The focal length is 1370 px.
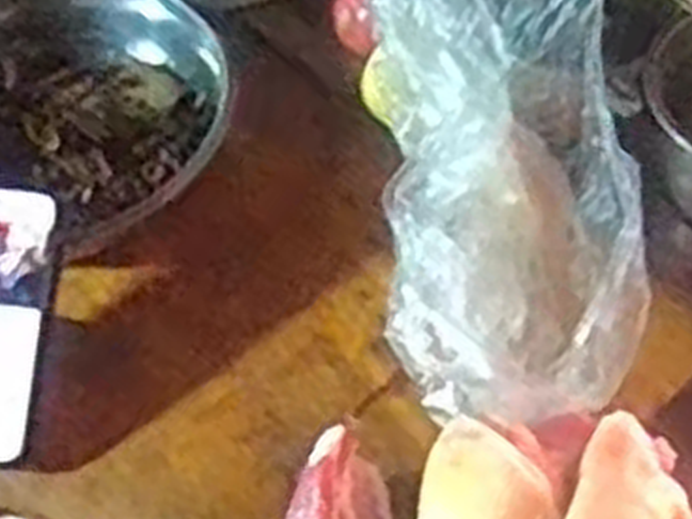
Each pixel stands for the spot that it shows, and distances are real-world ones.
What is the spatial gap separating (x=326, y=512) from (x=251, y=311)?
181 mm

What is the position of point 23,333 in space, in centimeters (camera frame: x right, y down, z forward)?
(-17.8, 4.1, 79.0)

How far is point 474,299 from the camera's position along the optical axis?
795 millimetres

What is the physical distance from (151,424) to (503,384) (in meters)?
0.214

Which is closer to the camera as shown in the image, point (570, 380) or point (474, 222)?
point (570, 380)

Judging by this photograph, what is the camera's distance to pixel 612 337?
2.433 ft

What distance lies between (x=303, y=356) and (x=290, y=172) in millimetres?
144

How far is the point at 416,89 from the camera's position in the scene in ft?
2.722

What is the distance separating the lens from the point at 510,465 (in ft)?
2.134

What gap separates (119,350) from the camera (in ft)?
2.653

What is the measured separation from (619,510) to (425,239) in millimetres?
194

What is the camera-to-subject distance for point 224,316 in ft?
2.752

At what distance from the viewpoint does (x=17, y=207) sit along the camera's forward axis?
31.21 inches

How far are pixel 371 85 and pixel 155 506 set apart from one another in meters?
0.287

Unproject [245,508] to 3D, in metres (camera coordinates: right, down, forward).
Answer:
(-0.055, 0.138, 0.772)

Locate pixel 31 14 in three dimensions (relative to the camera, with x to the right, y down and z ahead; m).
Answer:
(-0.209, -0.164, 0.949)

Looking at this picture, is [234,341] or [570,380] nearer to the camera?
[570,380]

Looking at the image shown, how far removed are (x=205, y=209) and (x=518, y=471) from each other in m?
0.326

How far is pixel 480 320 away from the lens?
2.576 ft

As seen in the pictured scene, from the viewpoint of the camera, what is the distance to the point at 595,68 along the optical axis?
2.526ft

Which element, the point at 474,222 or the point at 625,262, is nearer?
the point at 625,262
